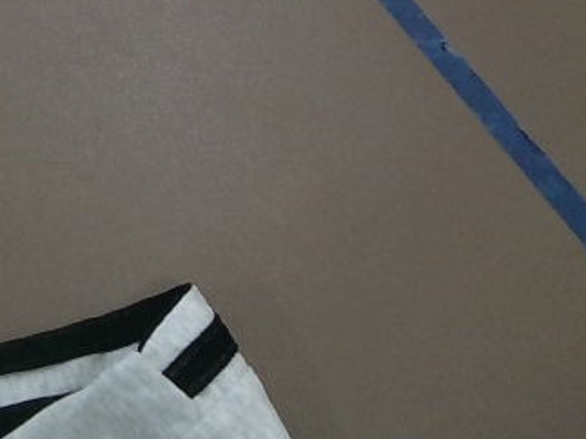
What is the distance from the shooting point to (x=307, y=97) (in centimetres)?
28.9

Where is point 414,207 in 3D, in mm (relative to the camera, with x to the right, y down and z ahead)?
(39, -4, 279)

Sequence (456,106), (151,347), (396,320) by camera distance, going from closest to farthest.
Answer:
1. (151,347)
2. (396,320)
3. (456,106)

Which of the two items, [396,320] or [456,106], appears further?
[456,106]

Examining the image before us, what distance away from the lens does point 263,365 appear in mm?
260

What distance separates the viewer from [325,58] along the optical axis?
0.294 metres

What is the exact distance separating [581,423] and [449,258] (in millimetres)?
60

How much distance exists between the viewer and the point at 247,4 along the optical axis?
0.980ft

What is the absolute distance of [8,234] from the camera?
0.267 m

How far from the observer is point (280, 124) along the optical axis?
285 mm

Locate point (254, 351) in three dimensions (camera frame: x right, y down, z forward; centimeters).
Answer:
(-1.2, 4.0, 26.1)

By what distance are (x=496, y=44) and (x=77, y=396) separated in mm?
183

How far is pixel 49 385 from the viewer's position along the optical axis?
0.246m

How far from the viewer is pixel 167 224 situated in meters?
0.272

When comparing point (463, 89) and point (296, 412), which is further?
point (463, 89)

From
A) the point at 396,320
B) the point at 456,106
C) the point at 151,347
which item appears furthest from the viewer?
the point at 456,106

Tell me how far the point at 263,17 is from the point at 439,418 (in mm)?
146

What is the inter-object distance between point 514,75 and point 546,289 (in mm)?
74

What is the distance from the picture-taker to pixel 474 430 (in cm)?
25.8

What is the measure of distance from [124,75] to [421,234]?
0.114 meters

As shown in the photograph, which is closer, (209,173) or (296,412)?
(296,412)

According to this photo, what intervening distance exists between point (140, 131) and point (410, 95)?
3.66 inches

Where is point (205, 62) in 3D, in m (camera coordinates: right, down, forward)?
(-0.030, -0.055, 0.291)
